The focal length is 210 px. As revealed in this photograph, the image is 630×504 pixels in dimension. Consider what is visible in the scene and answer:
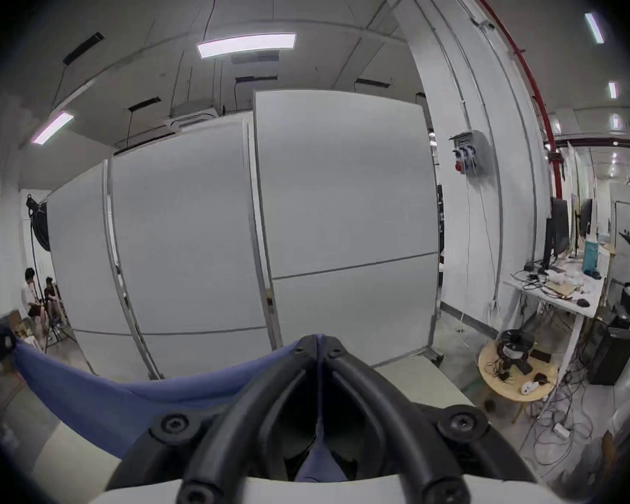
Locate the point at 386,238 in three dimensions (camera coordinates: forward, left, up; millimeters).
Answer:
(1235, -443, 83)

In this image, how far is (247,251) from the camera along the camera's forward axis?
3.639 feet

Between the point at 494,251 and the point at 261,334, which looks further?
the point at 494,251

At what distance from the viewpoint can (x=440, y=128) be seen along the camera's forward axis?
5.463 feet

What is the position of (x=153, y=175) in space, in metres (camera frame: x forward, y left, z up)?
(0.922, 0.952, 0.453)

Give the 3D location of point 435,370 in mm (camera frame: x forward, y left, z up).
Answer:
(792, -590, -580)

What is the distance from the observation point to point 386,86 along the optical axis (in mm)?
4976

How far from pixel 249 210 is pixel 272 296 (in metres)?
0.500

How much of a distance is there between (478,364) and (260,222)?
5.082 feet

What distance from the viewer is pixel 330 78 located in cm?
465.8

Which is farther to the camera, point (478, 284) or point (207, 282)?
point (478, 284)

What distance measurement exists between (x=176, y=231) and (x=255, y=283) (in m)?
0.555

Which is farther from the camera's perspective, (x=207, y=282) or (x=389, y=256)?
(x=389, y=256)

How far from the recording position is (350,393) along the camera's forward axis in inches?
2.58

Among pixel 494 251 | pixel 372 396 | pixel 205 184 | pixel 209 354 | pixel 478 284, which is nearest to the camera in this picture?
pixel 372 396

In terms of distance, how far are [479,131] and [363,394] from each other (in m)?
2.108

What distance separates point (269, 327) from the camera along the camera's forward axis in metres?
1.199

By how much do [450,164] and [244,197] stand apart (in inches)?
76.85

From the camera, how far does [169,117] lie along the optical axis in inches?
108.04

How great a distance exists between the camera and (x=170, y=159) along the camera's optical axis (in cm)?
93.0

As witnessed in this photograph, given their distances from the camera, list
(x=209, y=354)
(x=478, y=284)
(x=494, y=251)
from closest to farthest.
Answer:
1. (x=209, y=354)
2. (x=494, y=251)
3. (x=478, y=284)

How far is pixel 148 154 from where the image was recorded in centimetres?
88.9

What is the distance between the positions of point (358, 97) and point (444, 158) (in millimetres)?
1276
